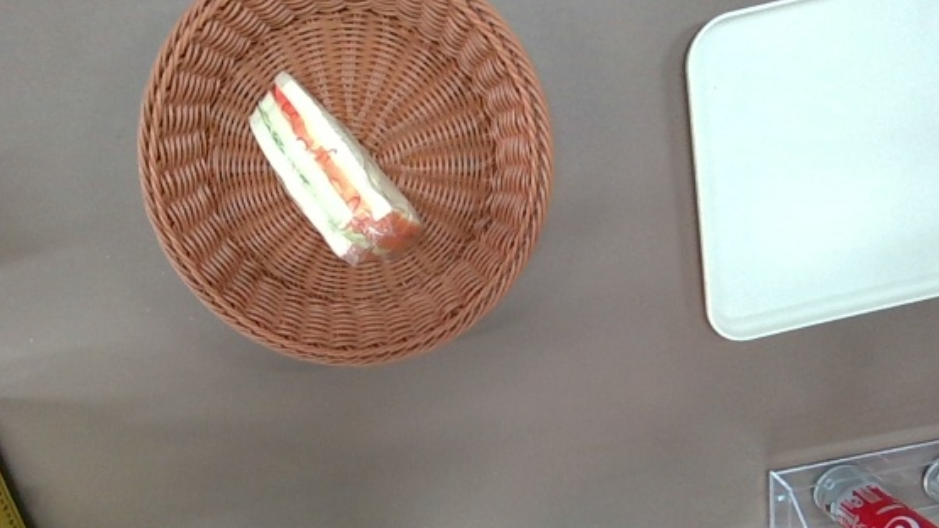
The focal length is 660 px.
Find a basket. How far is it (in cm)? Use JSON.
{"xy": [219, 256], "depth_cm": 50.9}
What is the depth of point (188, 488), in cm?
60.8
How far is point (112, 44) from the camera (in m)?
0.48
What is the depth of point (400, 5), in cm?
45.4
